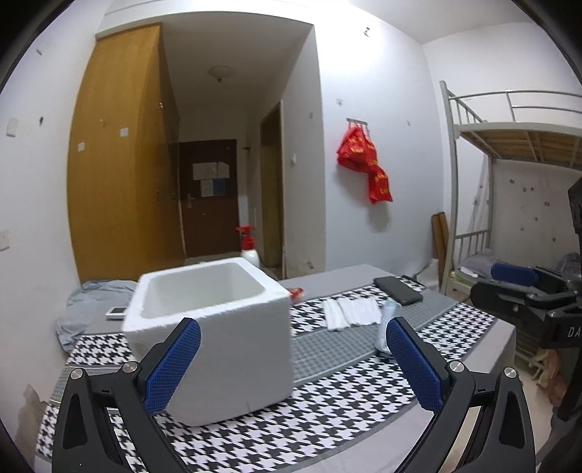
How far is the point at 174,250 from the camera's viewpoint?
8.389 feet

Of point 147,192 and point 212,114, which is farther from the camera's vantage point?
point 212,114

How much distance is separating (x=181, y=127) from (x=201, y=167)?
34.06 inches

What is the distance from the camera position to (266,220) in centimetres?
297.2

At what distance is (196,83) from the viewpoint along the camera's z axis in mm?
2063

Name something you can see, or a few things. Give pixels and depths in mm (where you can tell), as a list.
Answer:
- table [327,278]: 694 mm
- grey cloth [87,306]
- white foam box [215,327]: 190 mm

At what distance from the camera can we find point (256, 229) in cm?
338.8

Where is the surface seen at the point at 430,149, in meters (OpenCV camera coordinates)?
(1.450, -1.092, 1.847)

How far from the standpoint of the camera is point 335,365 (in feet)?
1.06

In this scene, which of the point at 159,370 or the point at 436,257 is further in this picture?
the point at 436,257

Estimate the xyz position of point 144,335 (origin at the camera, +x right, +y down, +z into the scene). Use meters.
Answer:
(-0.131, 0.072, 0.156)

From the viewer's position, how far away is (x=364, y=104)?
144.9 cm

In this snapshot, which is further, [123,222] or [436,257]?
[436,257]

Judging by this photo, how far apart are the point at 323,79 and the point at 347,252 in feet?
4.44

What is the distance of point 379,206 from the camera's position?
1.71m

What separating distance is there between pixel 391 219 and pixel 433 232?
72.7 centimetres

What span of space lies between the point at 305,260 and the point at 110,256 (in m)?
1.56

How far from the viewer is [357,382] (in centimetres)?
28.2
